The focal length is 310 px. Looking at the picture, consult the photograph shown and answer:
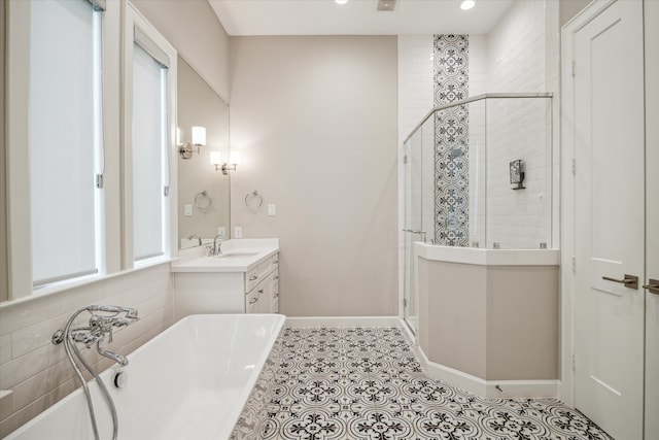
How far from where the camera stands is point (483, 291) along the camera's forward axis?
7.45 feet

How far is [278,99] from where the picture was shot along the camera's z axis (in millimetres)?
3707

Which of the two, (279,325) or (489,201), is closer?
(279,325)

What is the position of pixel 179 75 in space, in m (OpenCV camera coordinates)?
(-1.20, -1.15, 2.49)

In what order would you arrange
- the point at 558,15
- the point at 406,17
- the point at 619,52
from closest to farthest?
the point at 619,52
the point at 558,15
the point at 406,17

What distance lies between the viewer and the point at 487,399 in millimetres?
2242

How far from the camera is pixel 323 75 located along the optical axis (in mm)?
3707

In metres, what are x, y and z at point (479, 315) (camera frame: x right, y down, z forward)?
(1.10, 0.70, 2.29)

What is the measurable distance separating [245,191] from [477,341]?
9.18 ft

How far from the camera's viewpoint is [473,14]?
130 inches

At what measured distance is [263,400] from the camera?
63.3 inches

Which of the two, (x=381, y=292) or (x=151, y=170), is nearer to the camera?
(x=151, y=170)

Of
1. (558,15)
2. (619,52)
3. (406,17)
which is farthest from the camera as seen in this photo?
(406,17)

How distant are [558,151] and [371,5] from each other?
2.26 metres

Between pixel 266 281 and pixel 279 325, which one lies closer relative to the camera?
pixel 279 325

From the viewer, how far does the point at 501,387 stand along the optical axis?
2254mm

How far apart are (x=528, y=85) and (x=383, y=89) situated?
150 centimetres

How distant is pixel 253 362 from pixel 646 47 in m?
2.85

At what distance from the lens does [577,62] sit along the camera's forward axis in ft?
6.90

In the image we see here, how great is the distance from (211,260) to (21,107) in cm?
168

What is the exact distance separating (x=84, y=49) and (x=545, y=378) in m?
3.51

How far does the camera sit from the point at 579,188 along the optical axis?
209 cm

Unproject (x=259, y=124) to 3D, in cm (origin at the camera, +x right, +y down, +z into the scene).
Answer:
(-83, -114, 371)
